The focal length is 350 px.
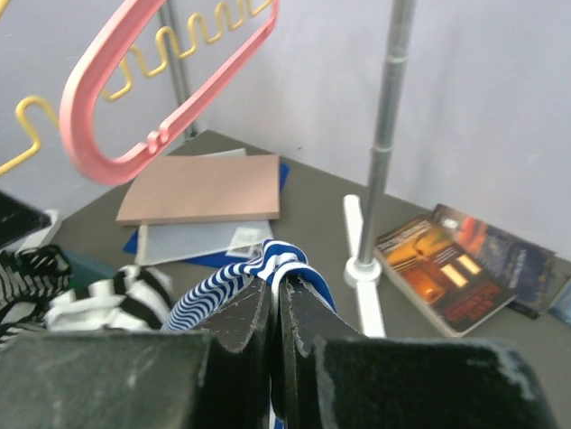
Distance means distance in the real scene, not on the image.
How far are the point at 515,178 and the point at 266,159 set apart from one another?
0.497 m

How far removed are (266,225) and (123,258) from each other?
0.262m

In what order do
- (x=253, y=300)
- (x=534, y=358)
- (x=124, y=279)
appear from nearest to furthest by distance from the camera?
(x=253, y=300), (x=124, y=279), (x=534, y=358)

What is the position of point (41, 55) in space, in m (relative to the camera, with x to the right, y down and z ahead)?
(-0.436, -0.283, 0.626)

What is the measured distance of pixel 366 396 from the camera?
30 millimetres

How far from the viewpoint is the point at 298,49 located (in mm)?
683

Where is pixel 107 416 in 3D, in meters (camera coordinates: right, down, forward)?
(-0.015, 0.017, 0.029)

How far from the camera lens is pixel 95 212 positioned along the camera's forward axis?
0.715 m

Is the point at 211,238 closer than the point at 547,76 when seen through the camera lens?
No

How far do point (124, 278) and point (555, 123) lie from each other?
635 millimetres

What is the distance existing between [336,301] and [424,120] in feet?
1.162

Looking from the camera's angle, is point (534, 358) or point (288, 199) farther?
point (288, 199)

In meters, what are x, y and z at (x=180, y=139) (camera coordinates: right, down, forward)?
(-0.285, -0.204, 0.962)

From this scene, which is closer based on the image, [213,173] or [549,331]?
[549,331]

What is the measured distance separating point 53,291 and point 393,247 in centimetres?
52.6

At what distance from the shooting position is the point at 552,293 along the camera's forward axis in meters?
0.564

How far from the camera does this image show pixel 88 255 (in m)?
0.630

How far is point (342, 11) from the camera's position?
59.7 centimetres

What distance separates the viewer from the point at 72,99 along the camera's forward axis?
17.3 centimetres

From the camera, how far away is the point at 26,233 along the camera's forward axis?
0.345m

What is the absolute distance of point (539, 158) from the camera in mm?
559

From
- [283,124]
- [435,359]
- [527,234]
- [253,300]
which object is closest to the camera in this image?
[435,359]

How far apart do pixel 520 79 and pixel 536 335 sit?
0.378m
